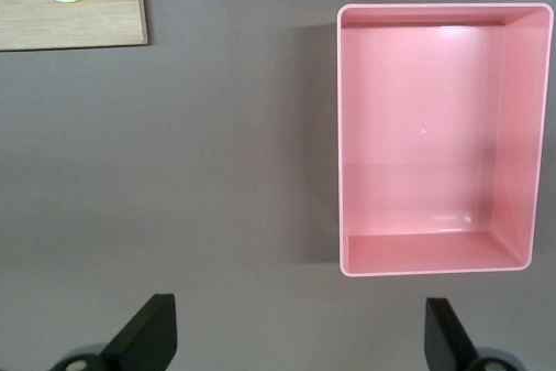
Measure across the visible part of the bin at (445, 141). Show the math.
Actual size ~ 32.2 cm
Edge pixels: (445, 4), (445, 272)
Size in the image = 272 - 4 = 268 px
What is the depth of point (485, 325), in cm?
66.1
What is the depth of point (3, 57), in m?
0.548
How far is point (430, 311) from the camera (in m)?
0.140
